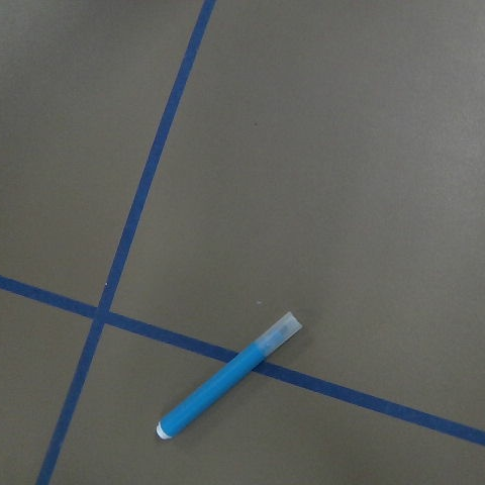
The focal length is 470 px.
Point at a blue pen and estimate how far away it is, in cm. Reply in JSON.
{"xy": [288, 325], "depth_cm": 34.9}
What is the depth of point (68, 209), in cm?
38.9
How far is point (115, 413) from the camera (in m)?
0.359
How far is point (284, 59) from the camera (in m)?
0.393
